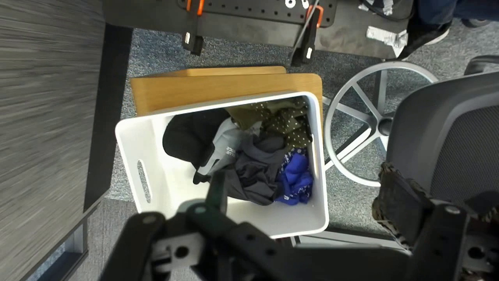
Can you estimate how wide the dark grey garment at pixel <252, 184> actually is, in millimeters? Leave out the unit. 110
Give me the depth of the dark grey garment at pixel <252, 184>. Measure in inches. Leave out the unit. 23.7
